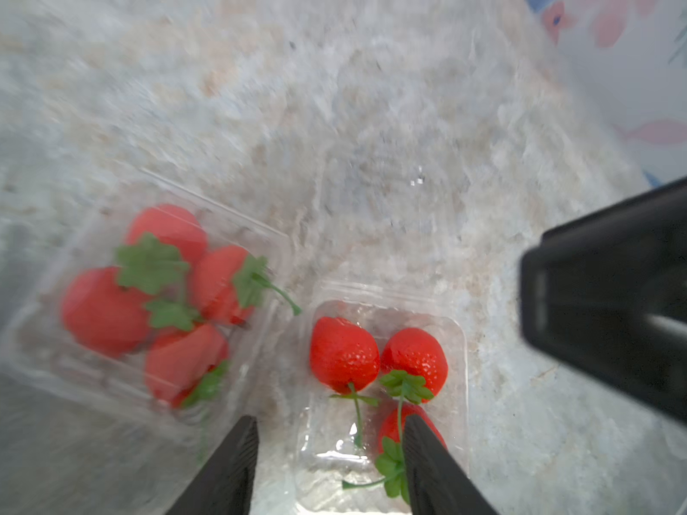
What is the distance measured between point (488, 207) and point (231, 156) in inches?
8.39

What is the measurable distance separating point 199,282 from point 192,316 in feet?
0.052

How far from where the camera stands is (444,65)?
0.951ft

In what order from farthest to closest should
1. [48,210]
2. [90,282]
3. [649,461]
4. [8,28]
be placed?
[649,461], [8,28], [48,210], [90,282]

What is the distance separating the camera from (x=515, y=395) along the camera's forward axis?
0.214m

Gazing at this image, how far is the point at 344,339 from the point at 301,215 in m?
0.091

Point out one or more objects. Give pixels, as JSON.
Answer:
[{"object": "clear container", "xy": [390, 295]}]

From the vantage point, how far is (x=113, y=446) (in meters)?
0.141

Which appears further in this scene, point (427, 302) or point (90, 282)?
point (427, 302)

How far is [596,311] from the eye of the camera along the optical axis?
4.3 centimetres

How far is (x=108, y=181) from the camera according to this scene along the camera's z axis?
17.5 centimetres

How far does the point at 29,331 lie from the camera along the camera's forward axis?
0.473 ft

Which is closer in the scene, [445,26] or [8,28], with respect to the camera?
[8,28]

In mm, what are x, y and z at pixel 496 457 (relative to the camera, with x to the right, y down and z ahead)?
(103, 127, 197)

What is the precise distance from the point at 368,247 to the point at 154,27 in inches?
8.85

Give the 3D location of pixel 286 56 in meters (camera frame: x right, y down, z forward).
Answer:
(-0.048, -0.157, 0.240)

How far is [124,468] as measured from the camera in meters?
0.140

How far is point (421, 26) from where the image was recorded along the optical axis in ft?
0.974
